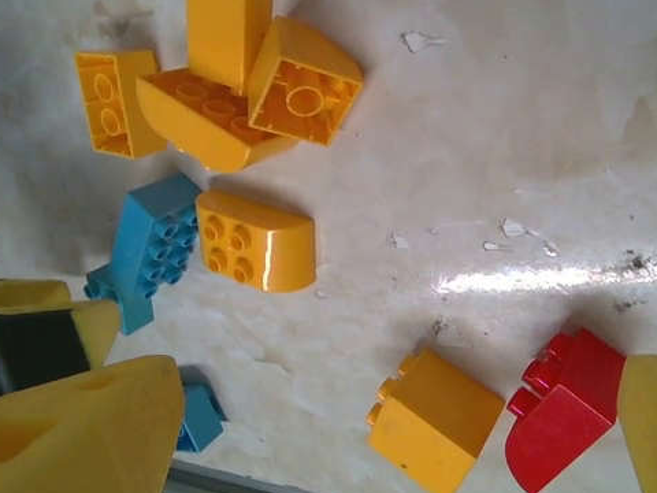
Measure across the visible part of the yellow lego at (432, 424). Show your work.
True size ≈ 4.3 cm
Edge pixels: (379, 389), (478, 455)
Size in pixels = √((478 - 379)² + (455 - 389)²) = 119 px
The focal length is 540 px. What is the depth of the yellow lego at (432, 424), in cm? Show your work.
Distance = focal length · true size / size in pixels = 540 · 4.3 / 119 = 19.5 cm
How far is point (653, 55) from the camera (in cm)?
15.0
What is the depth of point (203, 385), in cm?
32.2
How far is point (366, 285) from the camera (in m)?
0.231
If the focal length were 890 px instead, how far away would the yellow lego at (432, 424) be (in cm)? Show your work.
Distance = focal length · true size / size in pixels = 890 · 4.3 / 119 = 32.2 cm
